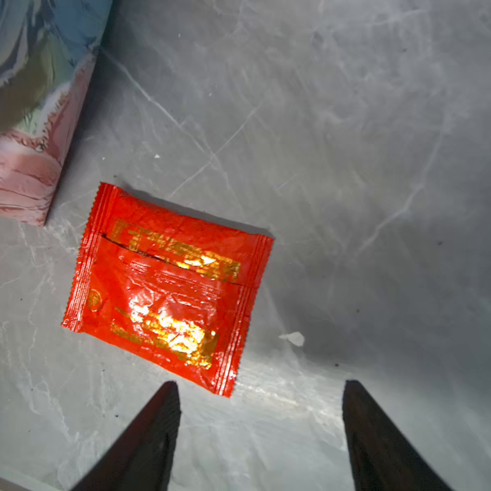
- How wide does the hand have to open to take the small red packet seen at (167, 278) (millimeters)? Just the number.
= 105
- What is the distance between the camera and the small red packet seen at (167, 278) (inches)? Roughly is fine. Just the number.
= 6
